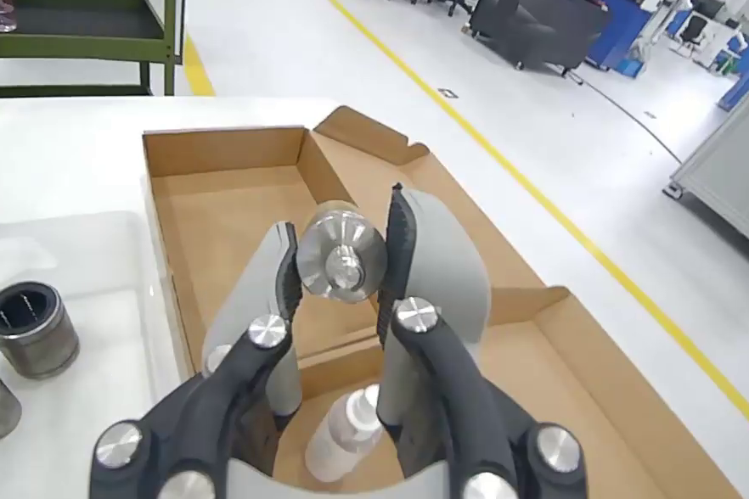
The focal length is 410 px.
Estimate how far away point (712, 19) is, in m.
4.62
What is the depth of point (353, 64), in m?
2.35
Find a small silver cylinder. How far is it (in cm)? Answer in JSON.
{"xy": [40, 335], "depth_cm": 29.2}
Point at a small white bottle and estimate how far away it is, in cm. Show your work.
Position in the image: (349, 432)
Edge pixels: (328, 413), (368, 453)
Span in the image = sqrt((368 - 328)^2 + (453 - 413)^2) = 57 px
Physical span: about 3.8 cm
Depth = focal length * physical span / span in the image = 410 * 3.8 / 57 = 27.3 cm
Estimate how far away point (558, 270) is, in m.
1.51
